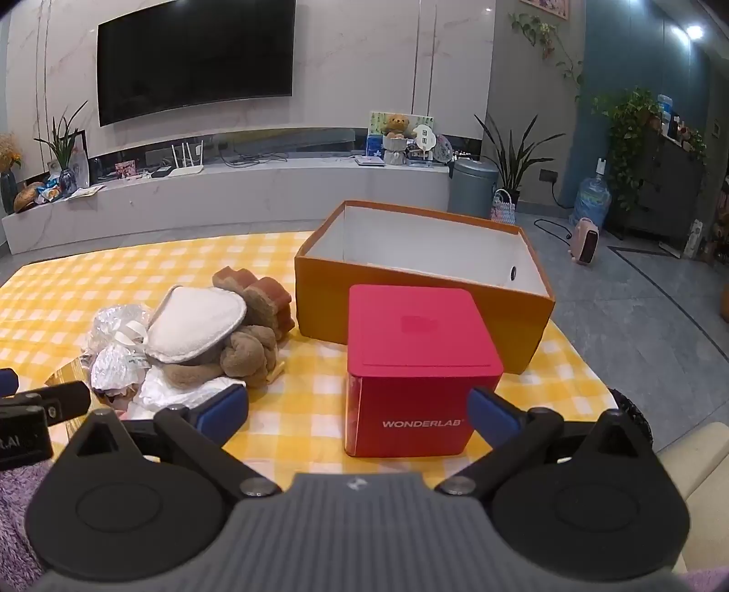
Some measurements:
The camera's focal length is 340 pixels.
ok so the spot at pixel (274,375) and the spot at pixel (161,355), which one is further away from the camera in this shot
The spot at pixel (274,375).
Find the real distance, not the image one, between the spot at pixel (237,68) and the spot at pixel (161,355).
1.79 m.
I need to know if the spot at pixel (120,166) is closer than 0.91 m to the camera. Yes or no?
No.
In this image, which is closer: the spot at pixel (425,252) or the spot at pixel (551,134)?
The spot at pixel (425,252).
